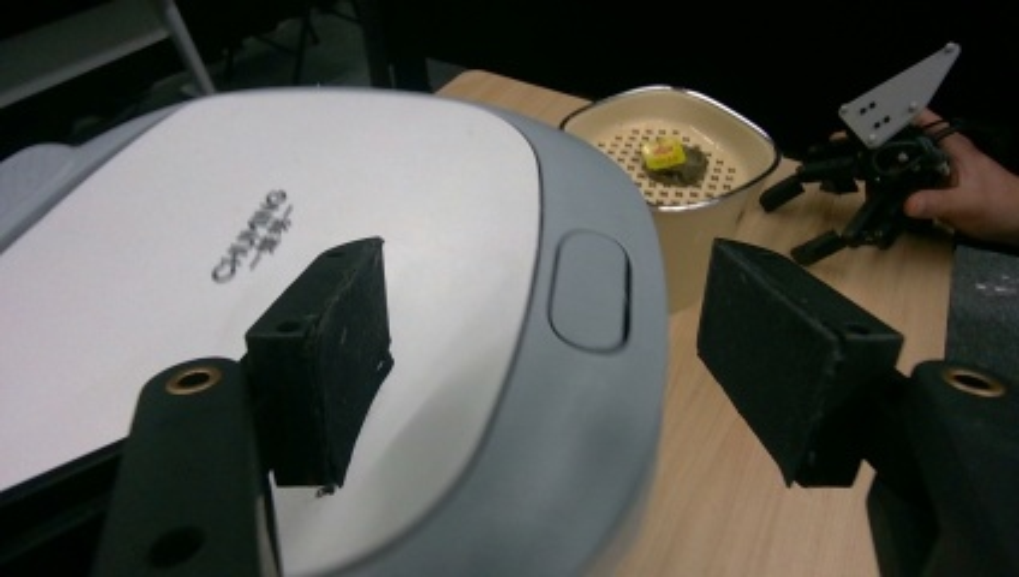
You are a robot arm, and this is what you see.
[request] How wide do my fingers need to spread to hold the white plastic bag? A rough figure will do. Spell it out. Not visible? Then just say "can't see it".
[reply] can't see it
